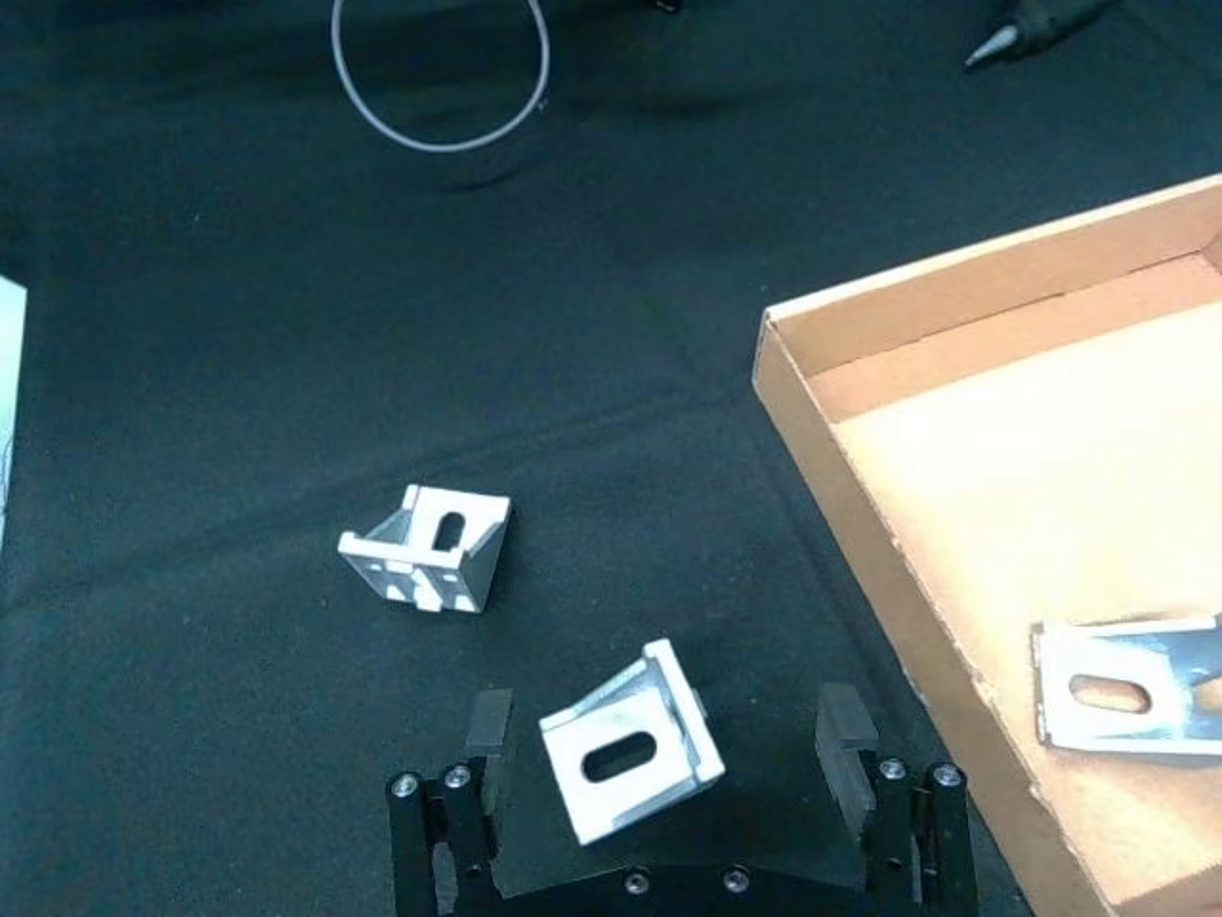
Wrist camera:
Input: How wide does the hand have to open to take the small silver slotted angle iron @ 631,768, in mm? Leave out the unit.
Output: 36
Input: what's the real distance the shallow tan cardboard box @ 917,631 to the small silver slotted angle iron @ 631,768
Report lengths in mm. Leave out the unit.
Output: 90
